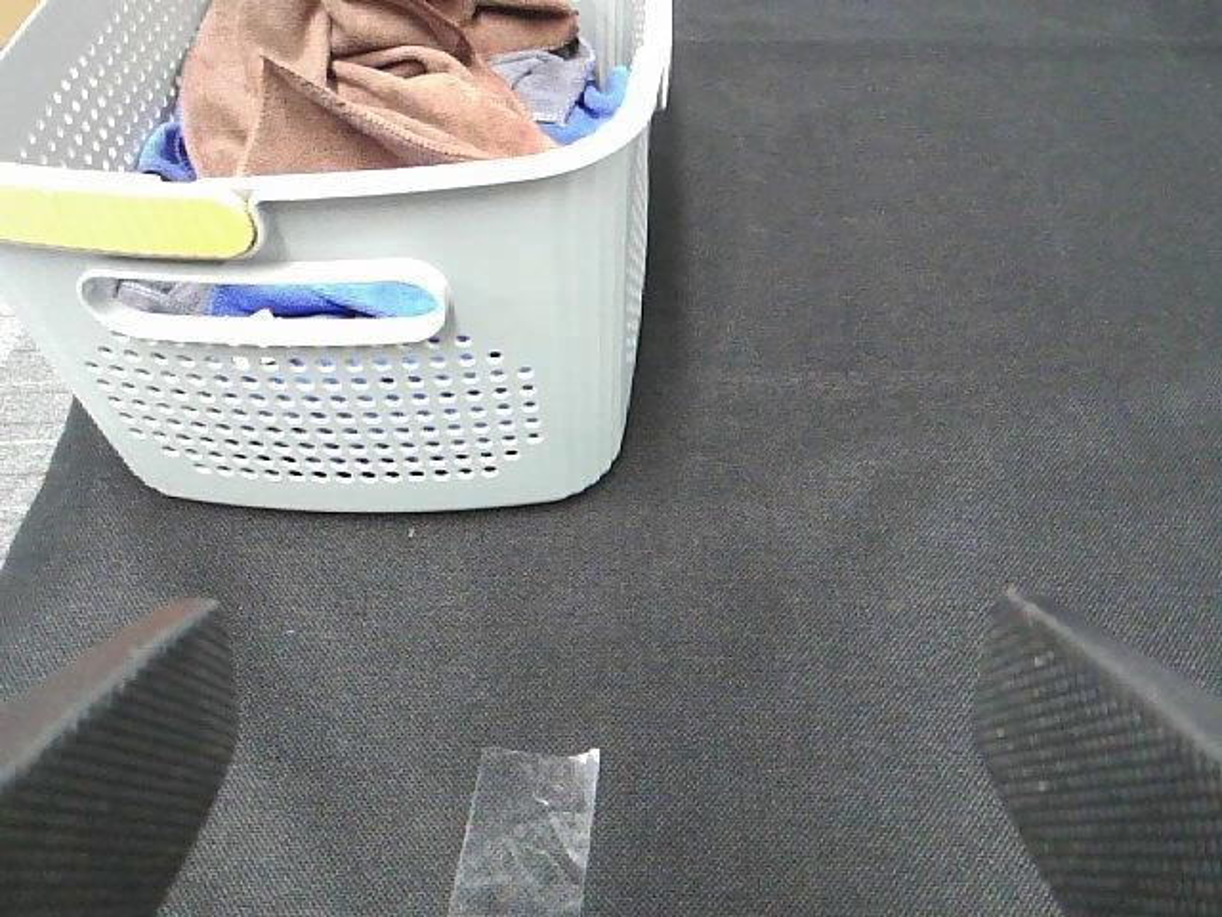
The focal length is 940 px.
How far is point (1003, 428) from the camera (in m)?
0.447
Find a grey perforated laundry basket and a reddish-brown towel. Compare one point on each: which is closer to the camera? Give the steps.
Grey perforated laundry basket: at (384, 402), depth ≈ 35.2 cm
Reddish-brown towel: at (365, 86), depth ≈ 48.2 cm
Depths: 35.2 < 48.2
Answer: grey perforated laundry basket
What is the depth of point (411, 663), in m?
0.377
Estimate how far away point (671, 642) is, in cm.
38.0
